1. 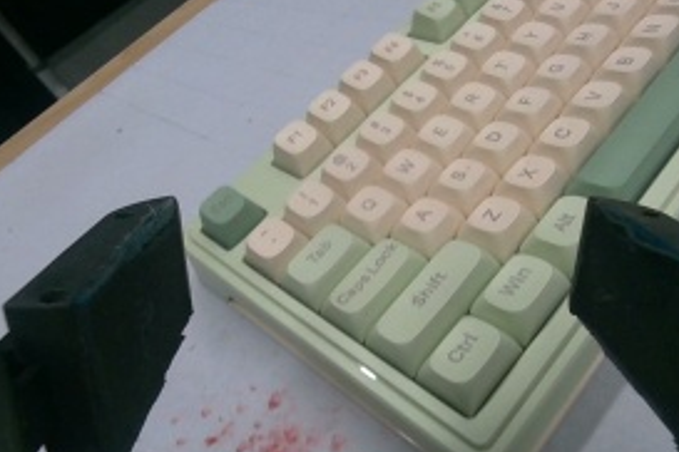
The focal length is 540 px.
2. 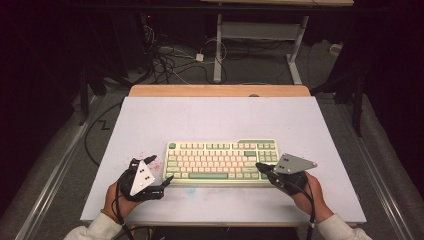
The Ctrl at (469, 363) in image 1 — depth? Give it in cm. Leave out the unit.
13.2

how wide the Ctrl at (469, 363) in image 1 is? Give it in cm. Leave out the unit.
1.6

